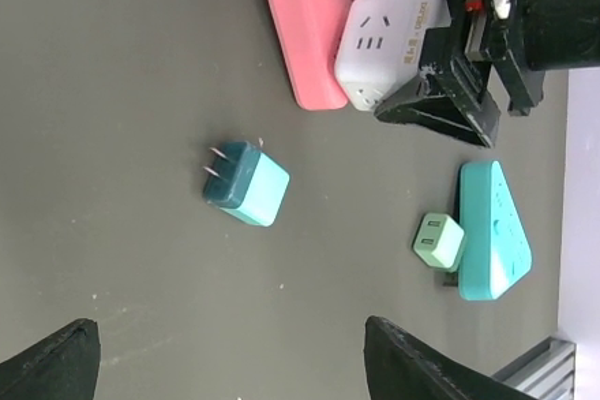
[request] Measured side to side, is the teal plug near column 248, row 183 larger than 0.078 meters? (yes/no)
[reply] no
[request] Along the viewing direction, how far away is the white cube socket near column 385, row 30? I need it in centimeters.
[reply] 32.2 centimeters
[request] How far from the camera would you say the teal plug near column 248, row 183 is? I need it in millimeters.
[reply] 333 millimeters
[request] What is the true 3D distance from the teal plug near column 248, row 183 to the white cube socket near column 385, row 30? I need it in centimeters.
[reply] 12.4 centimeters
